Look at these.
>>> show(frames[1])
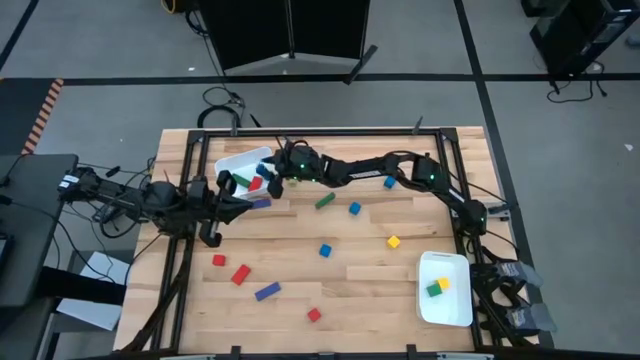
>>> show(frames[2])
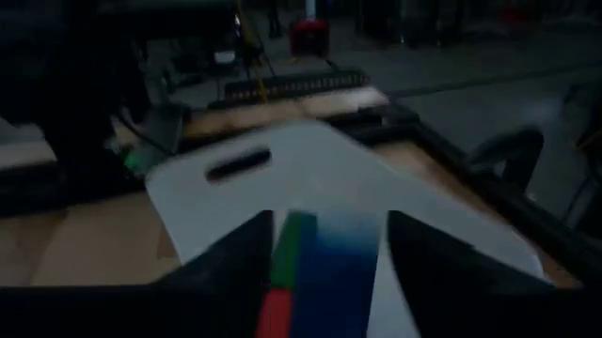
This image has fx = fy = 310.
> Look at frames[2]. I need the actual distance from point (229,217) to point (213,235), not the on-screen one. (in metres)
0.03 m
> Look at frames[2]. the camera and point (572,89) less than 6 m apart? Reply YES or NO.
YES
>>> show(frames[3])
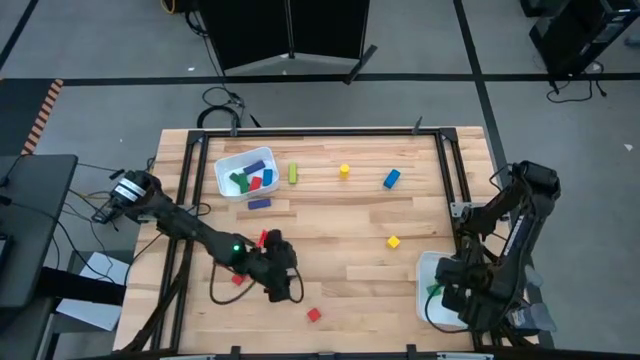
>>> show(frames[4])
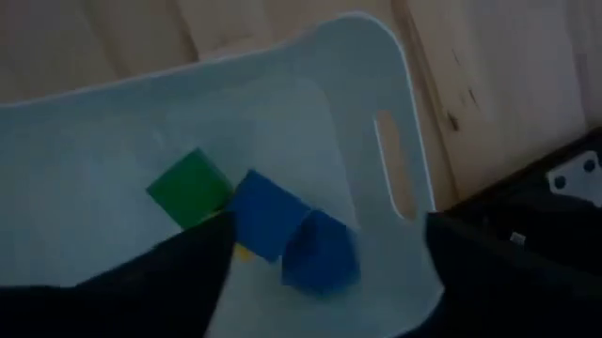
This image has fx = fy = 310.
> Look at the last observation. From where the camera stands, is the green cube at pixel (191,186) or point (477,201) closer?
the green cube at pixel (191,186)
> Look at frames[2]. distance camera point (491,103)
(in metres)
2.41 m
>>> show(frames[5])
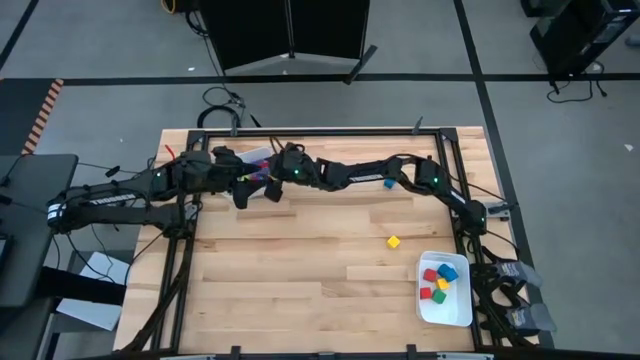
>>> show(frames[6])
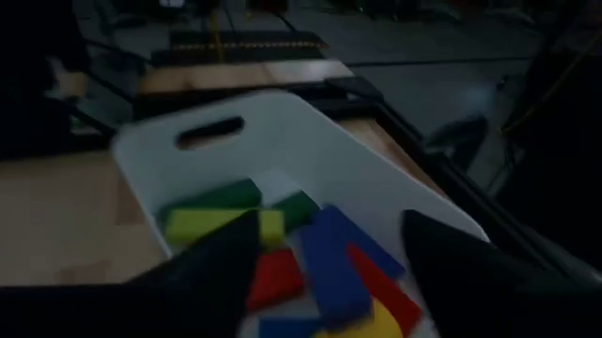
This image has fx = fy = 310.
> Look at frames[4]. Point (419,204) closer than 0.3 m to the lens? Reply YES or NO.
YES
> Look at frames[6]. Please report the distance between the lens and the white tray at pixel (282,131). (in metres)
0.25 m
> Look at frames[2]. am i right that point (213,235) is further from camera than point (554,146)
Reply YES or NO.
NO
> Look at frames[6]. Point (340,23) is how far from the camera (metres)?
3.57 m
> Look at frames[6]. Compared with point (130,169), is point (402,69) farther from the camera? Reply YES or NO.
YES
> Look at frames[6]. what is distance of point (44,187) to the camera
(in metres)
0.26 m
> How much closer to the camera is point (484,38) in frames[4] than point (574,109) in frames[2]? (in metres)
2.02 m
